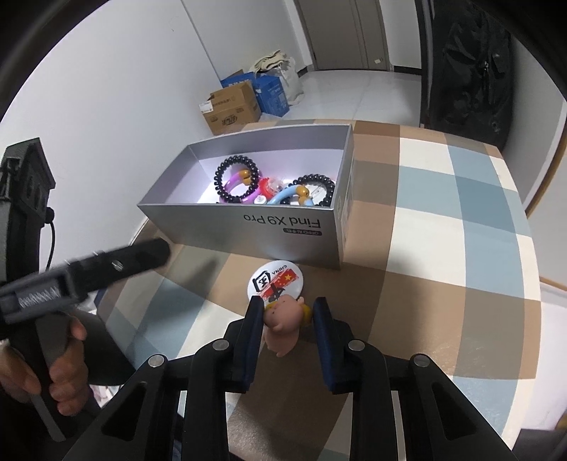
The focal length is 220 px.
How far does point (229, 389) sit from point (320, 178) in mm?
176

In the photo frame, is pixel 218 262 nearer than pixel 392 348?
No

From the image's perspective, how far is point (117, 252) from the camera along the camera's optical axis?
0.092 metres

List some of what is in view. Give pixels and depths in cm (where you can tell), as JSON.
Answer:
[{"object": "open grey box", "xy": [248, 231], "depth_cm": 14.3}, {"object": "blue bangle", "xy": [286, 193]}, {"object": "black bead bracelet", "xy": [222, 177]}, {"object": "small pink figurine", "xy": [284, 329], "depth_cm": 11.1}, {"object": "round white badge", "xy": [277, 279], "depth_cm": 15.3}]

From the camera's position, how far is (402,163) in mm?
196

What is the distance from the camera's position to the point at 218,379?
0.061 m

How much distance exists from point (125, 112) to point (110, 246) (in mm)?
605

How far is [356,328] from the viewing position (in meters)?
0.126

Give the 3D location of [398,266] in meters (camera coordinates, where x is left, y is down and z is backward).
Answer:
(-0.077, 0.014, -0.140)

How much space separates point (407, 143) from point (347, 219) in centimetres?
15.5

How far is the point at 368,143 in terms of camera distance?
22.8 centimetres

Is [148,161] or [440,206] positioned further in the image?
[148,161]

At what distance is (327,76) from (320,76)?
0.078 m

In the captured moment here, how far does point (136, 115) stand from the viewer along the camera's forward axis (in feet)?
2.187

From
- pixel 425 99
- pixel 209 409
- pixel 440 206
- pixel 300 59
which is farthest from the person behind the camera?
pixel 300 59

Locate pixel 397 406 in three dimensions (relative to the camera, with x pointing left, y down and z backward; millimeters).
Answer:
(-59, 88, -85)

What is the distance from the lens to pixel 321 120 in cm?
28.4

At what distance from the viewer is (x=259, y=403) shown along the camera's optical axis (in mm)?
112
